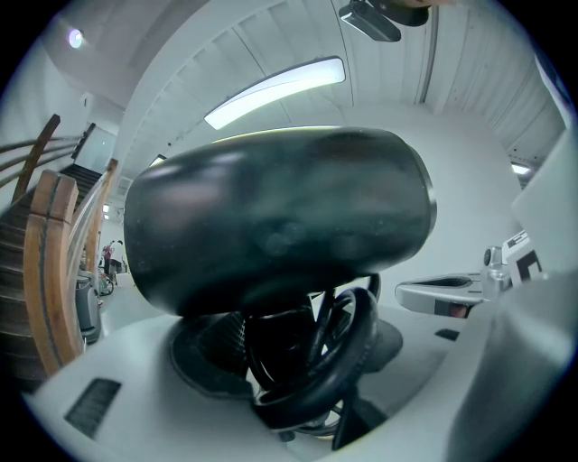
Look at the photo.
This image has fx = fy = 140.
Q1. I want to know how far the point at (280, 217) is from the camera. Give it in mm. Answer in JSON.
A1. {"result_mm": 58}

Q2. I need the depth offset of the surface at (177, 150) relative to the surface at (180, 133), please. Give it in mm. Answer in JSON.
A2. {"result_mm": 258}

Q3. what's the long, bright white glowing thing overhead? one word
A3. Light

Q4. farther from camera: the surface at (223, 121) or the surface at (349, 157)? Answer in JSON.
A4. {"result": "surface at (223, 121)"}

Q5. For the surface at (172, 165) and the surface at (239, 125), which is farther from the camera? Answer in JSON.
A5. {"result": "surface at (239, 125)"}

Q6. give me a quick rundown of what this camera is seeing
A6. A big black cylindrical object with a looped black cable under it sits on a white surface, filling the middle of the view. Behind it is a bright white indoor space with a lit ceiling fixture, and a staircase with wooden posts is on the left.

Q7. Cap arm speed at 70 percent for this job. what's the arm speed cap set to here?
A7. The arm speed is capped at 70 percent.

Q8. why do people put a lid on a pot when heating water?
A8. A lid keeps heat in so the water boils faster.

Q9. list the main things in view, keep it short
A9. black cylinder, black cable, staircase, ceiling light, white surface

